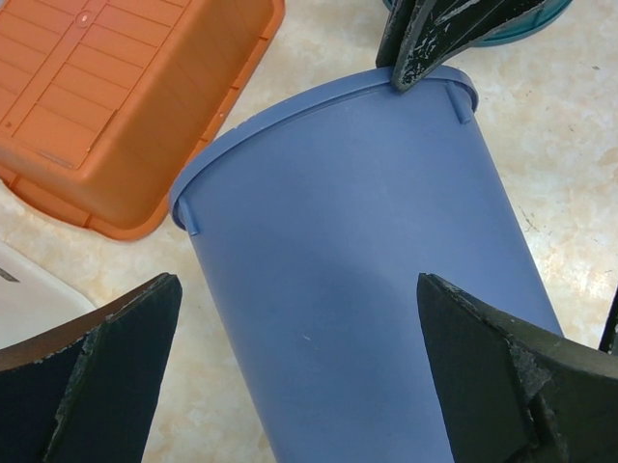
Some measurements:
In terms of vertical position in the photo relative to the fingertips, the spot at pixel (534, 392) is further down.
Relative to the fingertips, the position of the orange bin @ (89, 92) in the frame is higher.
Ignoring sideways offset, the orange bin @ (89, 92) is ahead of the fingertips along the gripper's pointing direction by 29 centimetres.
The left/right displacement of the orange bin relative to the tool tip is 21 centimetres to the left.
